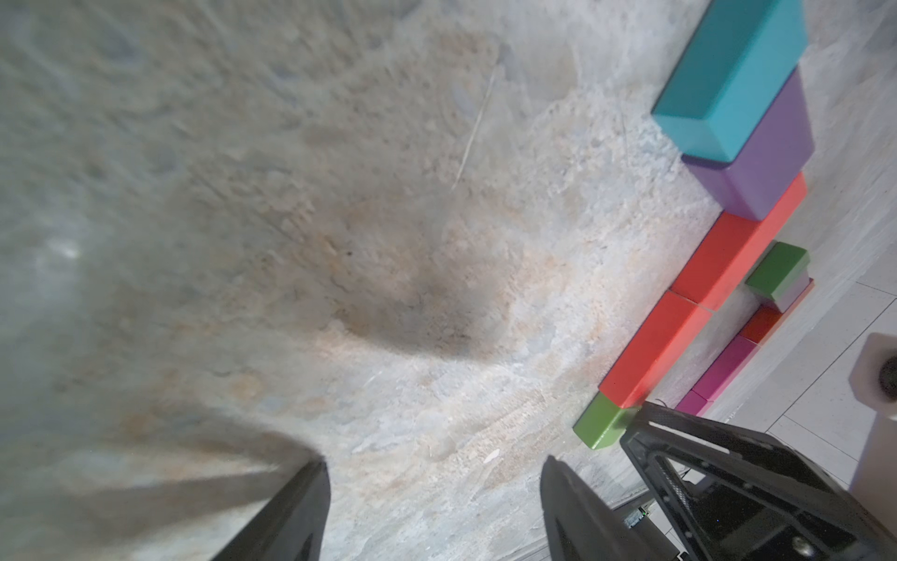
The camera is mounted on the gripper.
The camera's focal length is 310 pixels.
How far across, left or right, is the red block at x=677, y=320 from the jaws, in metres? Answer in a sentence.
The left/right displacement of the red block at x=677, y=320 relative to the tool tip is 0.114 metres to the right.

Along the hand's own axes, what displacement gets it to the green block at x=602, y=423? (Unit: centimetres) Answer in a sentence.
In the end effector's frame, the offset from the fingertips to the green block at x=602, y=423 is 9.0 centimetres to the right, 4.9 centimetres down and 6.0 centimetres forward.

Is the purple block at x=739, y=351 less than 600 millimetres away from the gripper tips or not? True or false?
True.

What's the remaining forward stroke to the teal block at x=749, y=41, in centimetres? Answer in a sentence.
The approach-axis offset between the TCP and the teal block at x=749, y=41 is 2.7 centimetres.

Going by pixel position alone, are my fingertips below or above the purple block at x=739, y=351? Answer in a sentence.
In the camera image, the fingertips are below the purple block at x=739, y=351.

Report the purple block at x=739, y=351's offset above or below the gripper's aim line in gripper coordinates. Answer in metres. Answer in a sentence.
For the arm to point straight at the purple block at x=739, y=351, its up/down shift in the tool frame is 0.076 metres down.

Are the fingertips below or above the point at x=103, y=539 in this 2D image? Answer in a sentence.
In the 2D image, the fingertips are above the point at x=103, y=539.

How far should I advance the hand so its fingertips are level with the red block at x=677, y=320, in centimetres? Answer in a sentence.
Along the tool axis, the red block at x=677, y=320 sits beyond the tool tip by 6.5 centimetres.

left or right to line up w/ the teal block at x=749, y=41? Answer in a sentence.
The lateral correction needed for the teal block at x=749, y=41 is to the right.

